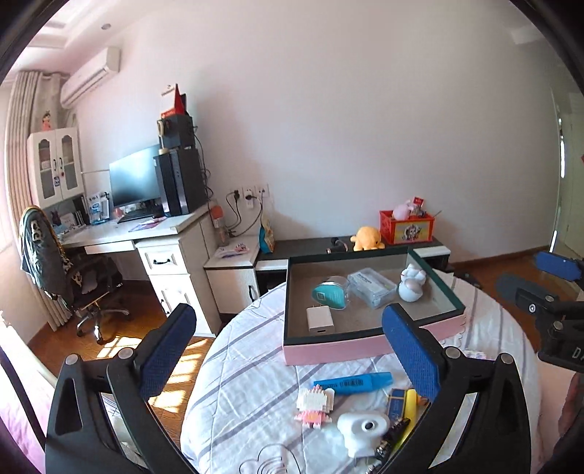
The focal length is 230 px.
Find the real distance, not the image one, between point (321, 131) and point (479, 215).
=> 4.9 ft
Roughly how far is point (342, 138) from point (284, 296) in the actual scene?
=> 3.9 ft
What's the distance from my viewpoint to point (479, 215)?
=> 4.6 ft
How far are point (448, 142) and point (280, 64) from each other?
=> 4.2 ft
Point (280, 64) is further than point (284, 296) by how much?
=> 2.2 ft
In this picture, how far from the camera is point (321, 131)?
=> 4.2 ft
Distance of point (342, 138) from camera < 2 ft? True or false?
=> false
